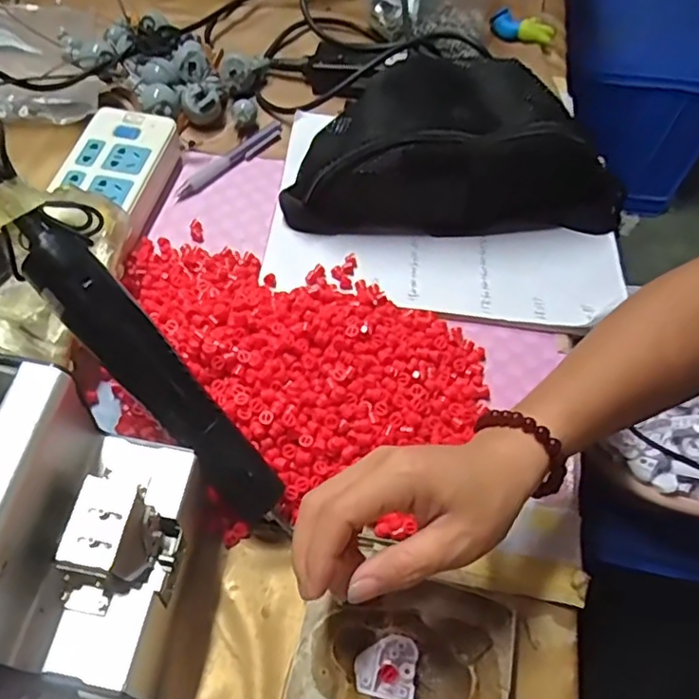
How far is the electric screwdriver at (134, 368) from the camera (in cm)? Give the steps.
Edge pixels: (21, 216), (285, 528)
Actual span across the line of sight: about 24.1 cm
Span in the image = sqrt((285 - 21)^2 + (528 - 216)^2) = 409 px
Focal length: about 620 px
Distance from the camera = focal length * actual span / span in the image = 620 * 24.1 / 409 = 36.5 cm
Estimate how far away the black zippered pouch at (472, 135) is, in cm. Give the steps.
Edge pixels: (279, 195), (622, 195)
Actual span across the line of sight: about 28.7 cm
Span in the image = 622 - 279 = 343 px
Distance from the camera = focal length * actual span / span in the image = 620 * 28.7 / 343 = 51.9 cm
